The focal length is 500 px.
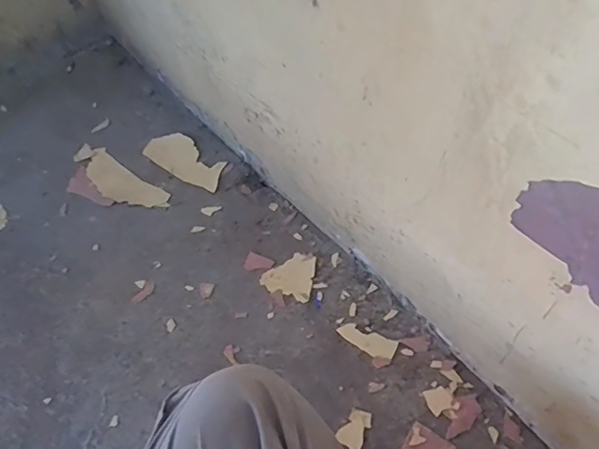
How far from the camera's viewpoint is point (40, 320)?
799 mm

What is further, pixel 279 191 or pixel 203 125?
pixel 203 125

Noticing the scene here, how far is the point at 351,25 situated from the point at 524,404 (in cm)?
48.6

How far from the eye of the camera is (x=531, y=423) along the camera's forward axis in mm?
620

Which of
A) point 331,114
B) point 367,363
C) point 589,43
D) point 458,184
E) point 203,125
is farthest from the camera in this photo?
point 203,125

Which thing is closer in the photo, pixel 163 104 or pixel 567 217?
pixel 567 217

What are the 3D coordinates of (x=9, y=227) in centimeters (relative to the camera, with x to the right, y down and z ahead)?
(-53.5, 0.6, 91.8)

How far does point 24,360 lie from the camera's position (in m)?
0.759

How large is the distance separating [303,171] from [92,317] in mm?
404

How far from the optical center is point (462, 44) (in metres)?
0.359

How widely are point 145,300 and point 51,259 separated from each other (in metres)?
0.208

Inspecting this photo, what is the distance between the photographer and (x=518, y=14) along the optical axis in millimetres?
308

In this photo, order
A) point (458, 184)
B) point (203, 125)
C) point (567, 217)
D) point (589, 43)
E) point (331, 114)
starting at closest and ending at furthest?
point (589, 43), point (567, 217), point (458, 184), point (331, 114), point (203, 125)

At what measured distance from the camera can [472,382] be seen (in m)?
0.667

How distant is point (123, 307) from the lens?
789 mm

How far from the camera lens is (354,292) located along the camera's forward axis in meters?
0.757

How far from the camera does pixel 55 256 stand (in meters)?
0.871

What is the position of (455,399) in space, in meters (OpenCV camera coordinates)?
(0.206, 0.231, 0.656)

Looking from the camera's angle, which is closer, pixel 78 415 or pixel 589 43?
pixel 589 43

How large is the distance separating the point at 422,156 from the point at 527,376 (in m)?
0.288

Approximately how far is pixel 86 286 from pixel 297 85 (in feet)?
1.639

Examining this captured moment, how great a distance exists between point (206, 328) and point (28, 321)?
0.298 metres

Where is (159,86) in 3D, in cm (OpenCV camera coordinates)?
(-30.1, -29.5, 106.7)
